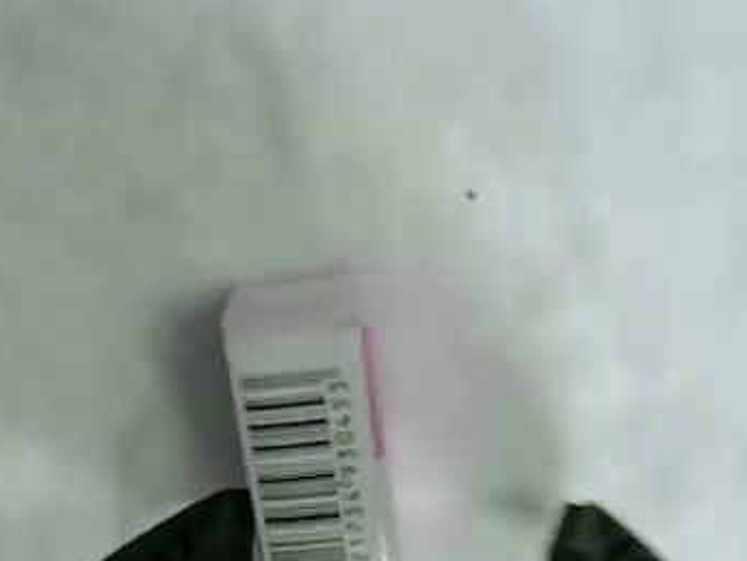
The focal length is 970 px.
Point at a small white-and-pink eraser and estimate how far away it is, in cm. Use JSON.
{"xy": [317, 507], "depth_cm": 12.4}
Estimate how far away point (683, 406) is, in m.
0.132
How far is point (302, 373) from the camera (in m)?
0.116
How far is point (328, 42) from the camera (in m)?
0.111
